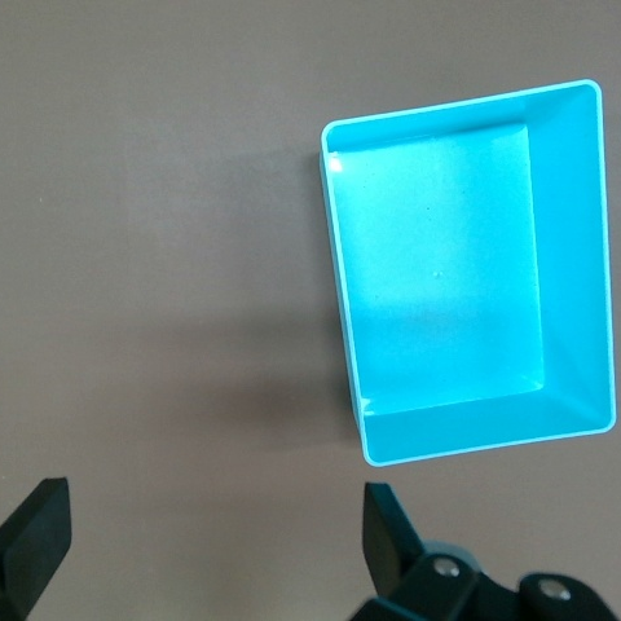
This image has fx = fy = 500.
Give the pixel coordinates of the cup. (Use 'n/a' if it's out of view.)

n/a

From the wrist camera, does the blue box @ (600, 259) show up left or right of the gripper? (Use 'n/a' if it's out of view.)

Right

